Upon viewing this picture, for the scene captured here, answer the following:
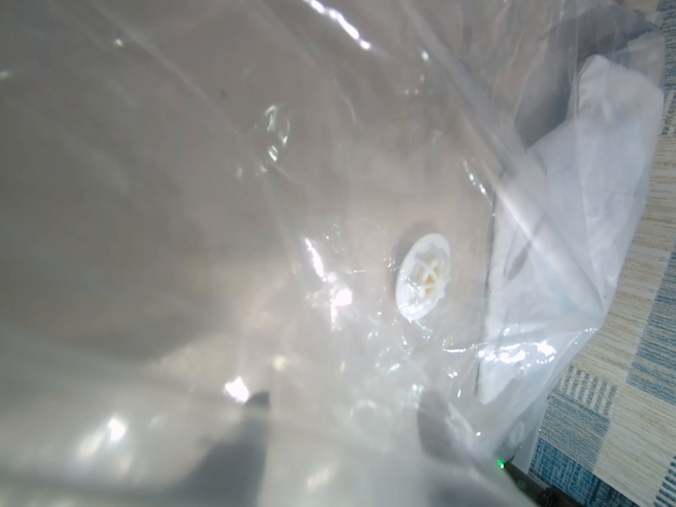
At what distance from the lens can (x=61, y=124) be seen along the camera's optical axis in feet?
0.24

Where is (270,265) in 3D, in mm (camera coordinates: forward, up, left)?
(119, -5, 28)

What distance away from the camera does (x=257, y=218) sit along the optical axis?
0.362 ft

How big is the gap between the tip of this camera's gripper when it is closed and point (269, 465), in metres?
0.08

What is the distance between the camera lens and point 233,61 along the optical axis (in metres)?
0.09

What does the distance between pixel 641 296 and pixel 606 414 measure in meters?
0.23

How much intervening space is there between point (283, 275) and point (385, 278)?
0.07m

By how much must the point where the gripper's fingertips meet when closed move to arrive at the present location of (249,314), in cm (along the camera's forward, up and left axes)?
(2.4, 2.5, 4.1)

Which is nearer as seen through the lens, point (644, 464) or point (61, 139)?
point (61, 139)

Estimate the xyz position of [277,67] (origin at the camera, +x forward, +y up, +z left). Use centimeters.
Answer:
(9.9, 6.1, 2.1)

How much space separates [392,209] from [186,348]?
0.11 meters

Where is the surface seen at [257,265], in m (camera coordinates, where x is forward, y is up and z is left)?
(0.116, -0.004, 0.032)

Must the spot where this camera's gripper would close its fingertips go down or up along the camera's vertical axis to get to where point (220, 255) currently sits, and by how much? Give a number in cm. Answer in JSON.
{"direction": "up", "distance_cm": 4.8}

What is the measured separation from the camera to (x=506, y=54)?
18.0cm

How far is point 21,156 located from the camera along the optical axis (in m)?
0.07

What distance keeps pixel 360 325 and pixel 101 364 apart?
0.11 m

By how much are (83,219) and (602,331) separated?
29.54 inches

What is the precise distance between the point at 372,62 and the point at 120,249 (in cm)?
11.5

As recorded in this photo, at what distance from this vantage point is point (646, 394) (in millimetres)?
488

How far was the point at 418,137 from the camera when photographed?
0.15 metres

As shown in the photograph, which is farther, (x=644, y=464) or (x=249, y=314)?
(x=644, y=464)

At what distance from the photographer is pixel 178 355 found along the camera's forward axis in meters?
0.11

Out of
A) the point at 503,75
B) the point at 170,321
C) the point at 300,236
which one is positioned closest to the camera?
the point at 170,321

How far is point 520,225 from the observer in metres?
0.24

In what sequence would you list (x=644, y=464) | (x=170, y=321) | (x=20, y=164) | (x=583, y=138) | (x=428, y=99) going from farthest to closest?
(x=644, y=464), (x=583, y=138), (x=428, y=99), (x=170, y=321), (x=20, y=164)

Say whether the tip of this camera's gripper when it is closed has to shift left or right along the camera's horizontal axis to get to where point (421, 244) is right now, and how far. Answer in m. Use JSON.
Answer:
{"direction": "right", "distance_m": 0.048}

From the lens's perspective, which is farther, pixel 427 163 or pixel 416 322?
pixel 416 322
